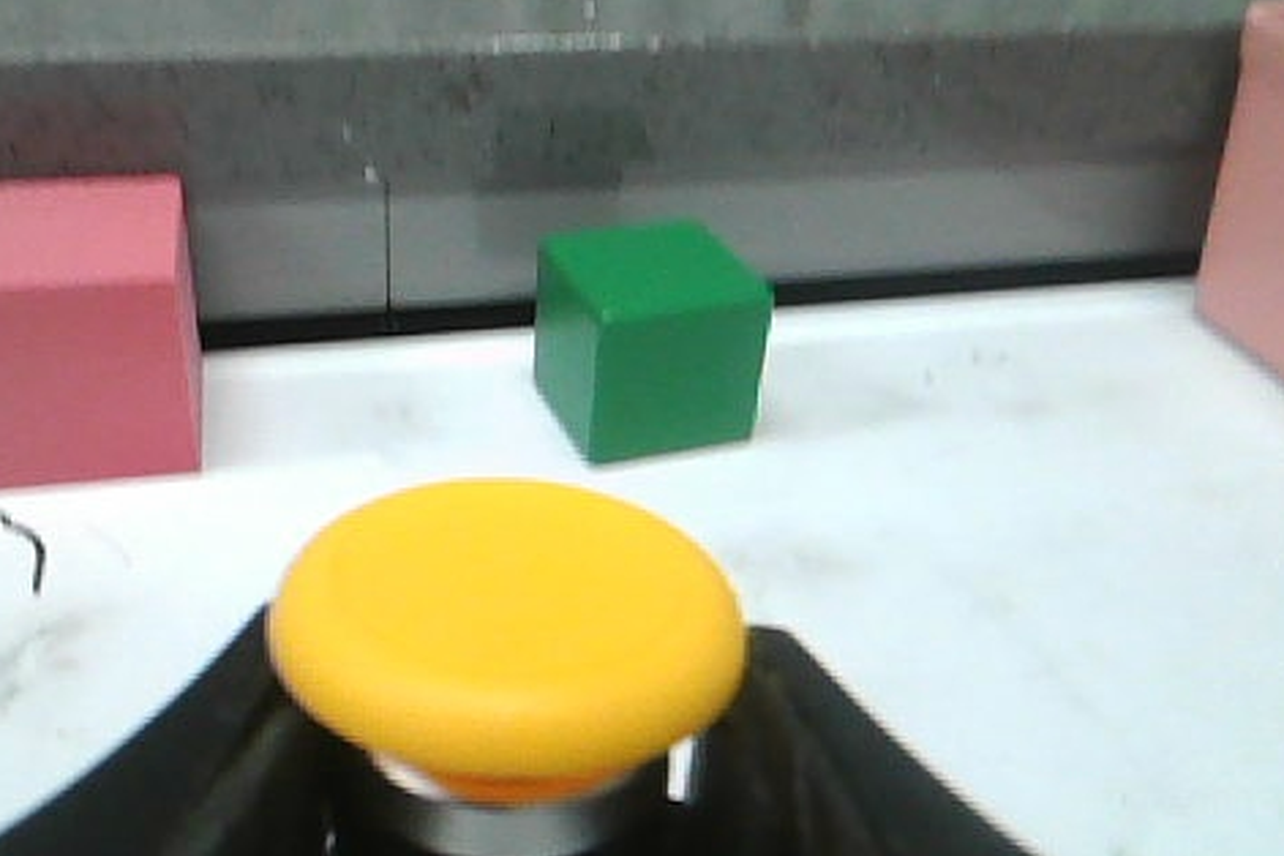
Query: Which way, right or left in the camera view, would the pink cube at (x=50, y=287) need to slide to close the horizontal gap with the green cube at (x=655, y=314)?
A. left
B. right
Result: B
Query: Would it be wrong to deny that the green cube at (x=655, y=314) is to the right of the pink cube at (x=50, y=287), from the camera's perspective?
A. no
B. yes
Result: B
